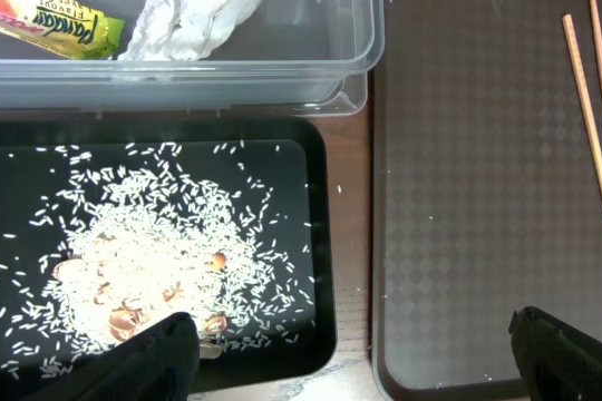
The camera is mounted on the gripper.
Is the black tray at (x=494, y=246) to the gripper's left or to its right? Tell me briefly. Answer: Confirmed: right.
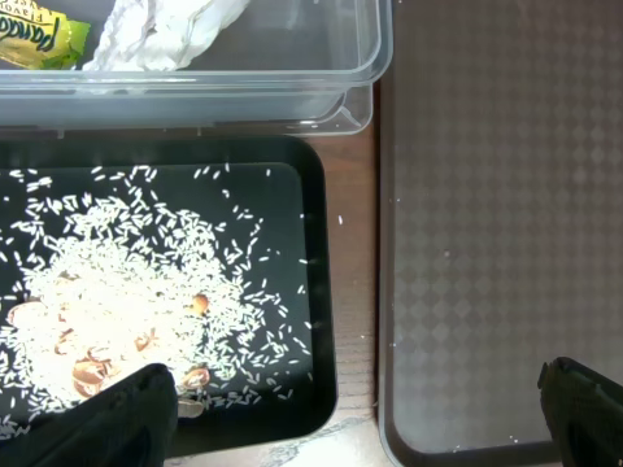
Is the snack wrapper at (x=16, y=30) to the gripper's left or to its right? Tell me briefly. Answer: Confirmed: left.
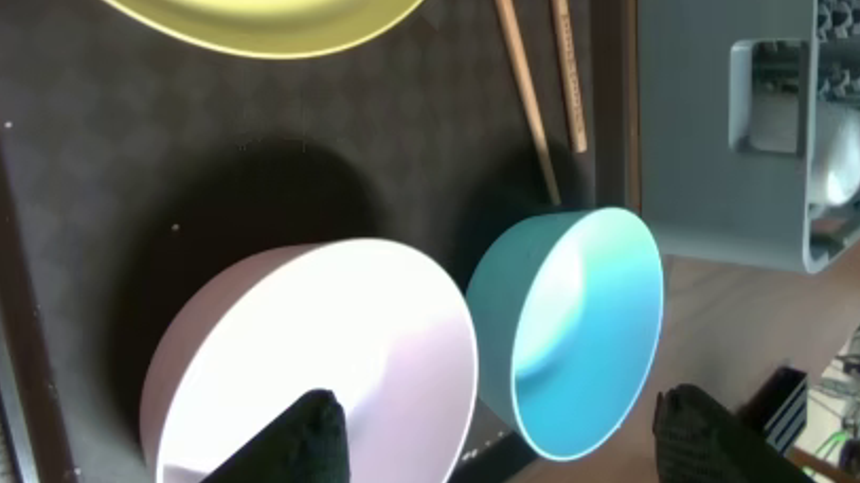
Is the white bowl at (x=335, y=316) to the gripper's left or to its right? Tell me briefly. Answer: Confirmed: left.
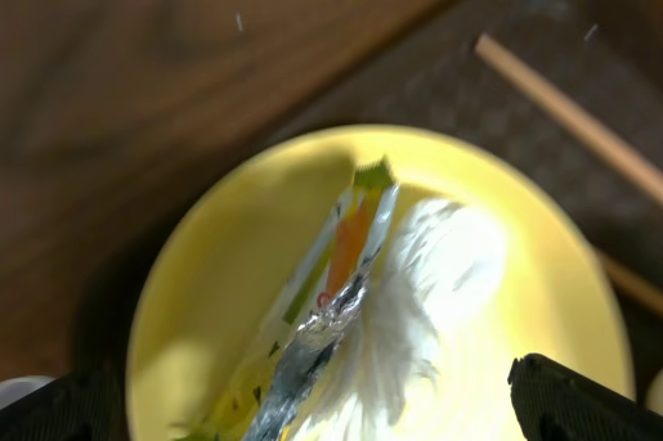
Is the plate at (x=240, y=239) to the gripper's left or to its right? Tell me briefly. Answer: Confirmed: left.
